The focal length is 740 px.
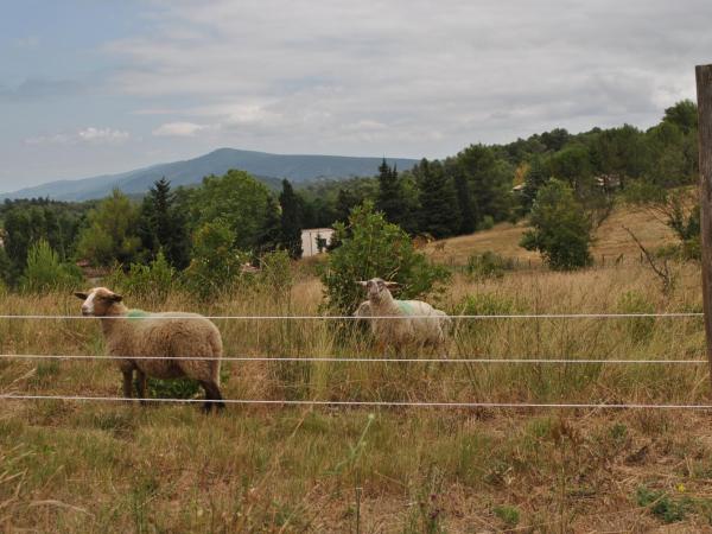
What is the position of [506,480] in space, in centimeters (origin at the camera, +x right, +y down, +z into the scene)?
(101, 143, 497)

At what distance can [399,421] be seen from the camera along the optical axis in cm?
639

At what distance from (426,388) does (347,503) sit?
8.21ft

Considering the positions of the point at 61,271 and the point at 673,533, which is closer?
the point at 673,533

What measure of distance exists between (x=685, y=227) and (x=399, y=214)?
39892 mm

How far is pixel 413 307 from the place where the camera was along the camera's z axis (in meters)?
8.93

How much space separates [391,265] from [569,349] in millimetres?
3052

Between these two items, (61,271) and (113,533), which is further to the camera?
(61,271)

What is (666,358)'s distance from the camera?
753 cm

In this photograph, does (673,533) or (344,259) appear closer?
(673,533)

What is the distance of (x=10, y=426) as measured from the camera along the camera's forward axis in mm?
6320

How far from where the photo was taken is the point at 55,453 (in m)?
5.39

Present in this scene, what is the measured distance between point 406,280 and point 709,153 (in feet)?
19.5

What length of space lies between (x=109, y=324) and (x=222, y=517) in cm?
420

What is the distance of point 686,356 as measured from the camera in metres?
7.93

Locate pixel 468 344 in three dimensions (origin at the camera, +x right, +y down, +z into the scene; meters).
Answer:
(1.24, 0.86, 8.16)

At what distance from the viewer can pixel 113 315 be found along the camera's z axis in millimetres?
7621

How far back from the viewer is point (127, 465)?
5398mm

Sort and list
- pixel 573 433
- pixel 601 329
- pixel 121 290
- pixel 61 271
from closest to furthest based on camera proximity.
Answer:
pixel 573 433 → pixel 601 329 → pixel 121 290 → pixel 61 271

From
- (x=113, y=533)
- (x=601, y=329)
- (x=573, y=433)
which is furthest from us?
(x=601, y=329)

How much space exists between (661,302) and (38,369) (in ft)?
27.2

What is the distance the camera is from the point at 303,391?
734 centimetres

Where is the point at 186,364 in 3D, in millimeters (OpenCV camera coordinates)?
(-1567, 907, 6855)
